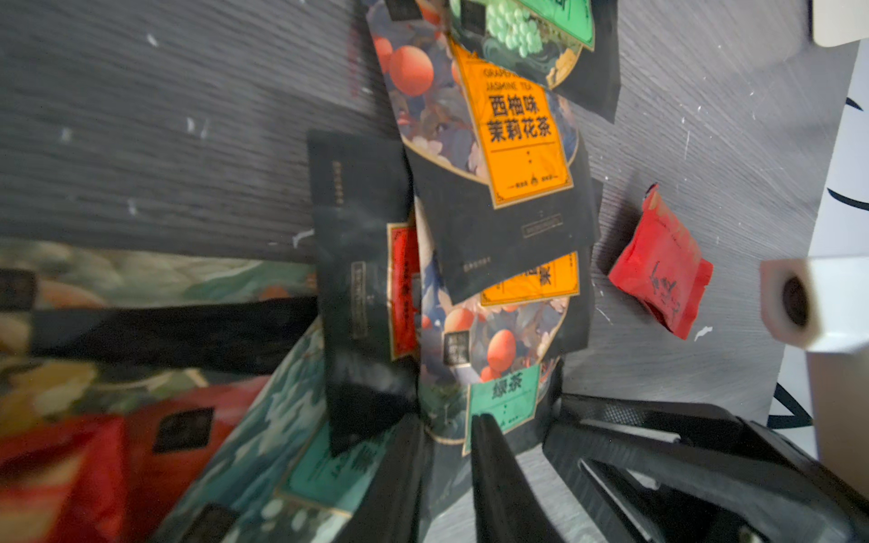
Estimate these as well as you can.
Suppose one were moved onto the camera's line of sight to the other, both keeping their distances. Which of the green label near (505, 390) or the puffier red sachet near (664, 268) would be blocked?
=> The puffier red sachet
Which direction, left or right as seen in the image, should the green label near (505, 390) be nudged to get it closer to the puffier red sachet near (664, 268)?
=> Right
A person faces the camera. To push the puffier red sachet near (664, 268) toward the green label near (505, 390), which way should they slide it, their left or right?
=> Right
